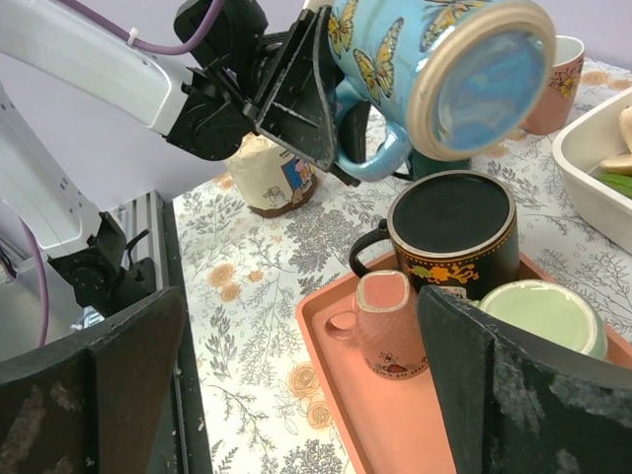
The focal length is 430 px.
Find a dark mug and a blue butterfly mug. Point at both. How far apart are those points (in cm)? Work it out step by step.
Dark mug: pixel (447, 227), depth ≈ 34.2 cm
Blue butterfly mug: pixel (444, 59), depth ≈ 19.2 cm
Offset across the image ≈ 8.8 cm
Depth offset = 34.2 - 19.2 = 15.0 cm
Total distance = sqrt(offset across the image^2 + depth offset^2) = sqrt(8.8^2 + 15.0^2) = 17.4 cm
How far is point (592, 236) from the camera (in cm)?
43.7
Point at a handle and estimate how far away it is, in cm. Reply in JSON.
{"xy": [377, 234], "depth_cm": 39.0}
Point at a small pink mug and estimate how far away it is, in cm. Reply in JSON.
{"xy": [383, 331], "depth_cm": 34.2}
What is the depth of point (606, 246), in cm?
42.4
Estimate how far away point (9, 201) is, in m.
0.430
